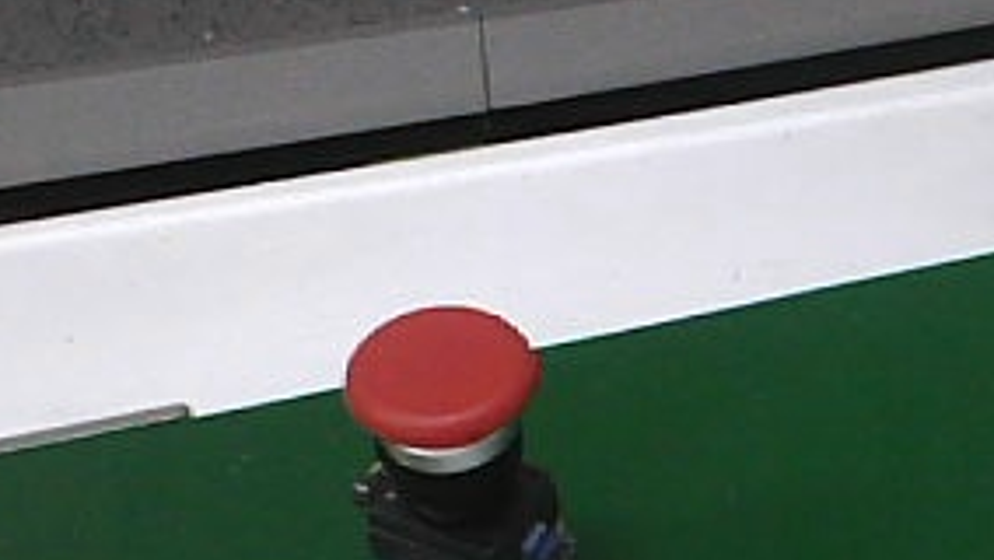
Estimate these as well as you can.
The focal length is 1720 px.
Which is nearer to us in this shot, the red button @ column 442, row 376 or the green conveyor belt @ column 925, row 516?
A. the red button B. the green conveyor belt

A

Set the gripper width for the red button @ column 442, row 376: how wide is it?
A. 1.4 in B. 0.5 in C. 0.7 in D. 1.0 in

A

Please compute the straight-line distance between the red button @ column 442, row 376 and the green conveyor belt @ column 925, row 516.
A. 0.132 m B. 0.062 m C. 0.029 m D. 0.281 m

A

